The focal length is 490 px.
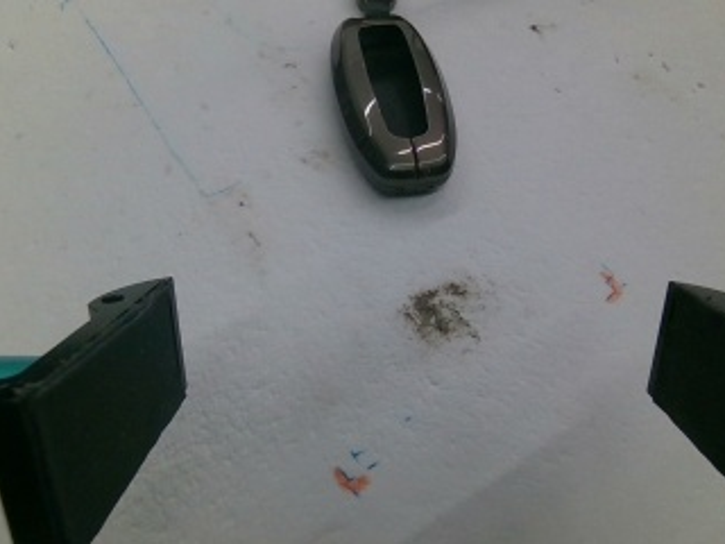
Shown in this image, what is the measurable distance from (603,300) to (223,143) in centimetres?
14.3

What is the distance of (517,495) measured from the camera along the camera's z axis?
0.123 meters

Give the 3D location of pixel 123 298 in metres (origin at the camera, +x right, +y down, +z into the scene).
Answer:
(-0.042, 0.005, 0.086)

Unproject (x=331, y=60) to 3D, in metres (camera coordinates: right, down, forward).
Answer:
(-0.012, -0.084, 0.195)

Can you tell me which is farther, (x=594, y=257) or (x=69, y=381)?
(x=594, y=257)

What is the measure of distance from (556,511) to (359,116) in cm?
13.4

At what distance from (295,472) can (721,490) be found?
0.109 m

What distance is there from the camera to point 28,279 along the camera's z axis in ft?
0.501

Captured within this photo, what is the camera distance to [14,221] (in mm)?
165

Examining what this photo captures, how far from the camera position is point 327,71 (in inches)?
8.17

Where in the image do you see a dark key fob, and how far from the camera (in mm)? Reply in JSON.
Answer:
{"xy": [395, 105], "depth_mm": 174}

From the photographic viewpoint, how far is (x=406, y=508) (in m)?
0.121

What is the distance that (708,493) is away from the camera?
0.123 meters

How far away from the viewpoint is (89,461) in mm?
64

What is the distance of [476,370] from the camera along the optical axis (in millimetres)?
140

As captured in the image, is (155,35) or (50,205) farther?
(155,35)

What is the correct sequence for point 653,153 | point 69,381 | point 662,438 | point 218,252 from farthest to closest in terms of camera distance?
point 653,153 > point 218,252 > point 662,438 > point 69,381

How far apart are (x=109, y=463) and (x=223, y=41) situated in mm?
198
